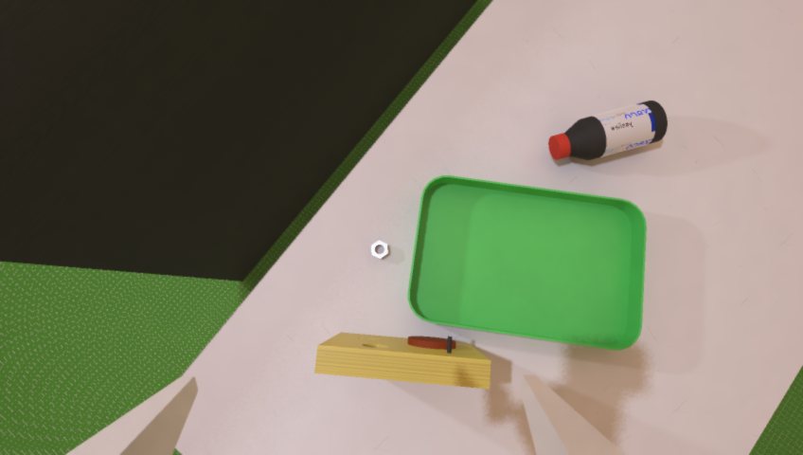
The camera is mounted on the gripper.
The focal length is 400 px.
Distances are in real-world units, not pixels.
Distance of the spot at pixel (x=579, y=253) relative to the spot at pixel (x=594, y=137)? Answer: 5 inches.
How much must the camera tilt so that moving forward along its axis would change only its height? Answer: 10 degrees.
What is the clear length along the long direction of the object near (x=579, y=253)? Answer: 10 inches.
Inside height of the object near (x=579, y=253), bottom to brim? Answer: 1 inch.
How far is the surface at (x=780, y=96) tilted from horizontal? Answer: 0 degrees.
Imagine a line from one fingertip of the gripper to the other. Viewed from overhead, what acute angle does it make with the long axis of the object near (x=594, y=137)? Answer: 15 degrees.
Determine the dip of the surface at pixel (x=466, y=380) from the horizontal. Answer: 0 degrees.
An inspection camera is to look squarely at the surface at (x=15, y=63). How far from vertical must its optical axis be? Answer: 90 degrees.
